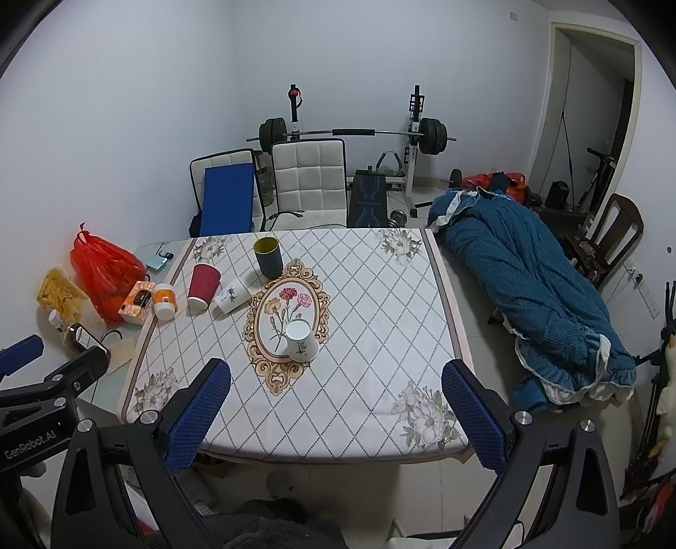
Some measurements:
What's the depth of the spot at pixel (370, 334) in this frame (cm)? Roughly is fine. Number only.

61

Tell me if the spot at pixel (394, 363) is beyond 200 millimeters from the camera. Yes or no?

yes

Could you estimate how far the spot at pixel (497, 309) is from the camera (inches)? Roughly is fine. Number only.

52

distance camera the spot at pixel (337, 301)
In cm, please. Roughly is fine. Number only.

68

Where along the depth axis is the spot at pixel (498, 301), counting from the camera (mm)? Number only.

1193

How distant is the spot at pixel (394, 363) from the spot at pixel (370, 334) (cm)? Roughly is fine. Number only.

9

